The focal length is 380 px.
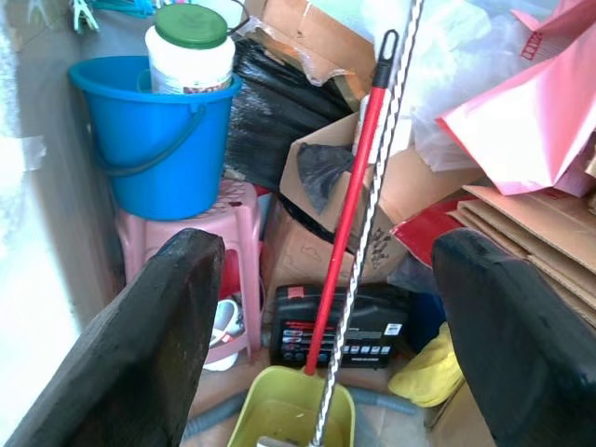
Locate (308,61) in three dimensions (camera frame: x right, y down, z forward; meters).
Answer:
(0.022, -0.342, 0.831)

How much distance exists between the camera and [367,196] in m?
0.704

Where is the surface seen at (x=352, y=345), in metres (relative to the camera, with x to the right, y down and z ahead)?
(0.131, 0.312, 0.922)

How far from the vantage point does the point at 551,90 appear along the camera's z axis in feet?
1.639

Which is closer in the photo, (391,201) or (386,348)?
(391,201)

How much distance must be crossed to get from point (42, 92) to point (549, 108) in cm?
63.3

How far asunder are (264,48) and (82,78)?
38.2 centimetres

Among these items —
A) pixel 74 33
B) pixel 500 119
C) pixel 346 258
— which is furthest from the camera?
pixel 346 258

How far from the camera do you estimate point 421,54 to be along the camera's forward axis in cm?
68.8

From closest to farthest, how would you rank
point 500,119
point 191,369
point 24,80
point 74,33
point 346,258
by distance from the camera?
point 191,369 → point 24,80 → point 500,119 → point 74,33 → point 346,258

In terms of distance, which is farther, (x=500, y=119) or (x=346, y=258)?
(x=346, y=258)

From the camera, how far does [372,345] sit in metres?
0.925

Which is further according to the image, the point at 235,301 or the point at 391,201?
the point at 235,301

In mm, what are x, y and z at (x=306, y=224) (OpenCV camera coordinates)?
(19, 17, 914)

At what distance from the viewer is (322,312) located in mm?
755

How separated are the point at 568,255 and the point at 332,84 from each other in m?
0.630

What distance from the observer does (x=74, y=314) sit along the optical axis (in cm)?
53.2

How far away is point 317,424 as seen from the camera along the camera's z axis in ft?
2.397

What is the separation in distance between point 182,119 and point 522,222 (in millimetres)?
496

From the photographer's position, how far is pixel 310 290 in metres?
0.883

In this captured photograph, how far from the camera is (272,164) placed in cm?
91.5

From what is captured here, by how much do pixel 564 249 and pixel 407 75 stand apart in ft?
1.260
